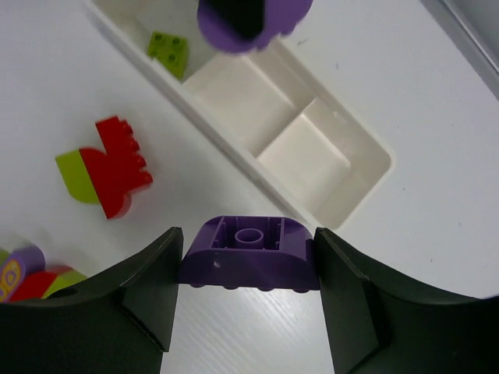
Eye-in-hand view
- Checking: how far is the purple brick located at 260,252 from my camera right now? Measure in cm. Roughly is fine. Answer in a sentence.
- Seen from the camera, the purple brick located at 260,252 lies at a depth of 12 cm.
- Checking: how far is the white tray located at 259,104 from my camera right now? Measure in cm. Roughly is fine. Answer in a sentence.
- Seen from the camera, the white tray located at 259,104 lies at a depth of 30 cm.
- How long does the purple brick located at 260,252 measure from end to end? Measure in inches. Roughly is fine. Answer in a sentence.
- The physical length of the purple brick located at 260,252 comes to roughly 2 in.
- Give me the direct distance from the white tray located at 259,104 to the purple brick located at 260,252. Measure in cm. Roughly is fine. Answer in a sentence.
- The distance separating the white tray located at 259,104 and the purple brick located at 260,252 is roughly 21 cm.
